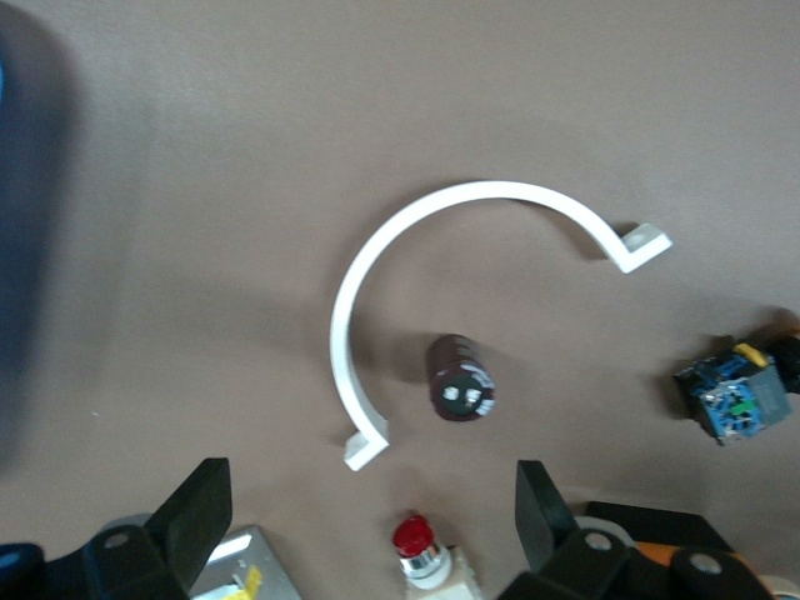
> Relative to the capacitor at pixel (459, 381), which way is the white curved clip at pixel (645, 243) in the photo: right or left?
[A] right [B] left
A
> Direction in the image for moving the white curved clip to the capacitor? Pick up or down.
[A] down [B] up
A
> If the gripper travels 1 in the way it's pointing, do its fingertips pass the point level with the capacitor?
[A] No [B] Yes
A
